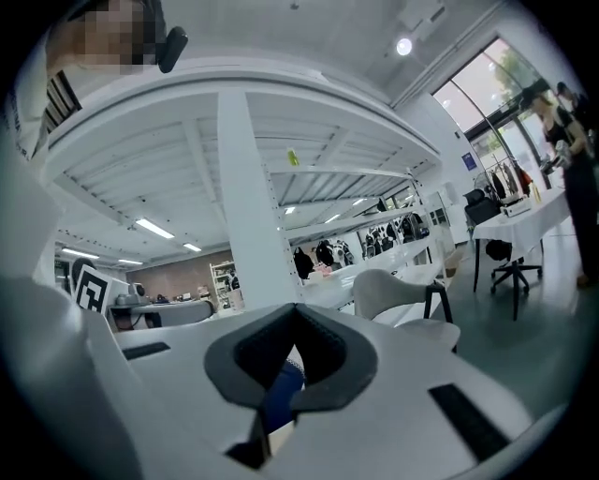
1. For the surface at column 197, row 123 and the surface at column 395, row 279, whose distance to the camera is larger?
surface at column 197, row 123
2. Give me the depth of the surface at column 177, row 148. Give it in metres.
1.257
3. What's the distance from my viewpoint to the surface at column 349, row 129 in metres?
1.563
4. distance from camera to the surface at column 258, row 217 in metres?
0.611
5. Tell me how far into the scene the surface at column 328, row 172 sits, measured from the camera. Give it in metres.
0.983
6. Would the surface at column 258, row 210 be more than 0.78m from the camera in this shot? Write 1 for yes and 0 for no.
0
